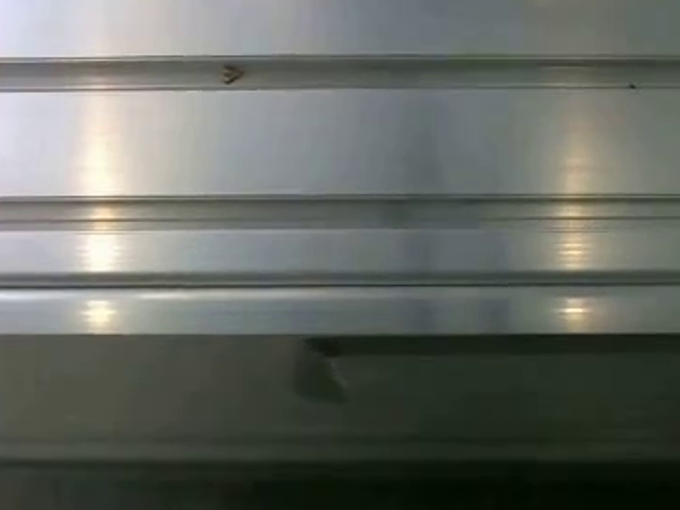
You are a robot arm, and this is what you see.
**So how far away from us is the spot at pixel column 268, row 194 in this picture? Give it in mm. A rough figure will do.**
219 mm

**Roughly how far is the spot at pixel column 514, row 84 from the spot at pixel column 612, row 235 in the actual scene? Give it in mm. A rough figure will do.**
54 mm

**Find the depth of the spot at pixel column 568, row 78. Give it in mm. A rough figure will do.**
222 mm

